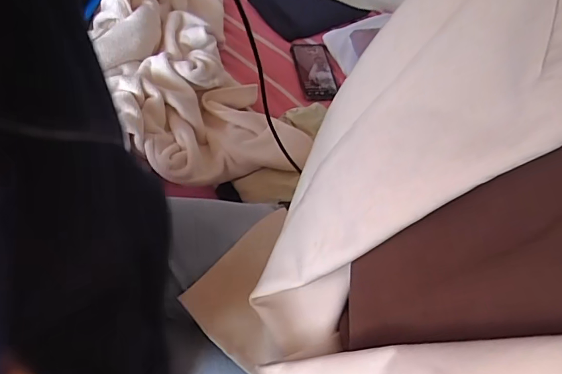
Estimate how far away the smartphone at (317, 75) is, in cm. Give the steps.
Edges: (306, 43), (324, 101)
Actual span parallel to the image plane ≈ 12.5 cm
Span in the image = √((324 − 306)² + (101 − 43)²) = 61 px
Focal length ≈ 430 px
Depth = focal length × actual span / span in the image = 430 × 12.5 / 61 = 88.1 cm
